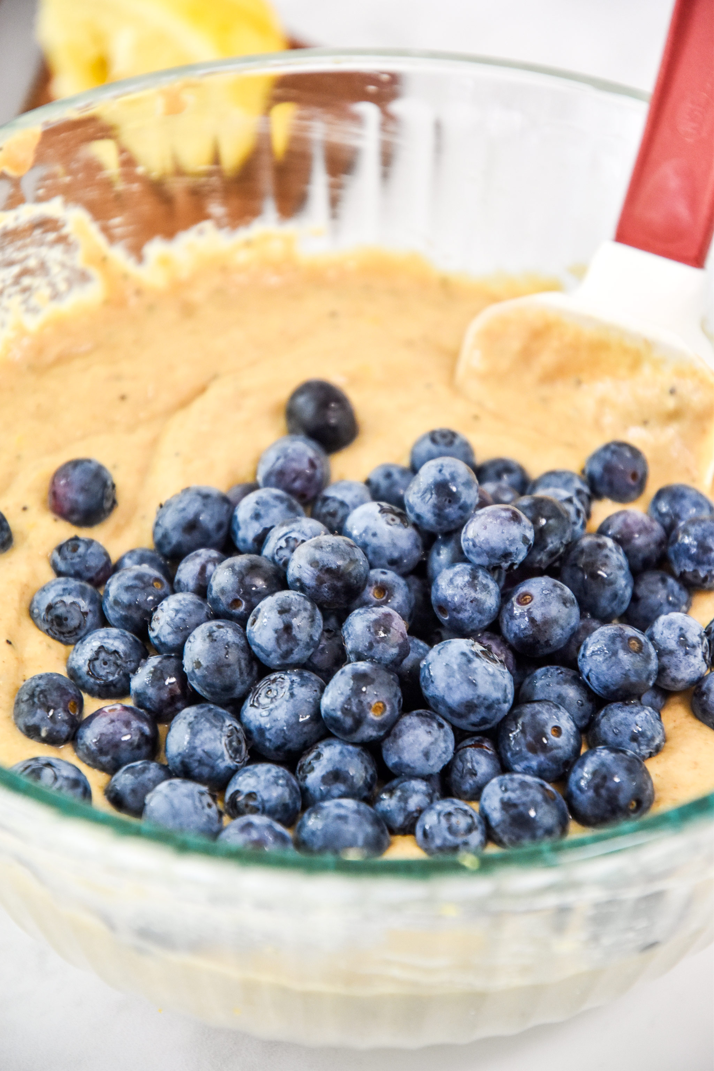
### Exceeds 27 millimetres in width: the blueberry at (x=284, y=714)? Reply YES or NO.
NO

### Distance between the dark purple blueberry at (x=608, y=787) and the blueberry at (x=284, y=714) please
54 millimetres

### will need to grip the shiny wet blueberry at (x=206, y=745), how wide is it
14 millimetres

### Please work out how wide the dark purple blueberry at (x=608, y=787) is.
14 millimetres

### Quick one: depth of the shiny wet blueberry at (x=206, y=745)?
218 millimetres

